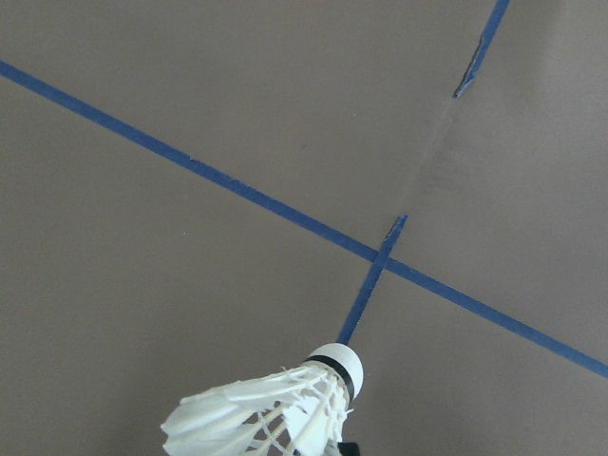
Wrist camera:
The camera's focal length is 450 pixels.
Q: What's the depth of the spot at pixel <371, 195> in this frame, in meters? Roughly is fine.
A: 0.36 m
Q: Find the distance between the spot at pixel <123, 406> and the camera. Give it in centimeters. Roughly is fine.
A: 34 cm
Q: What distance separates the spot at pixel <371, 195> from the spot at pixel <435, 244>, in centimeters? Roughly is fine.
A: 7 cm
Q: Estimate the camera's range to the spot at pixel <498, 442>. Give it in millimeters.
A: 357 mm
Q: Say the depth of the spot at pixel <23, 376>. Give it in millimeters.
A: 338 mm
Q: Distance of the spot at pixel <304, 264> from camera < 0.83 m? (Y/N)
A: Y
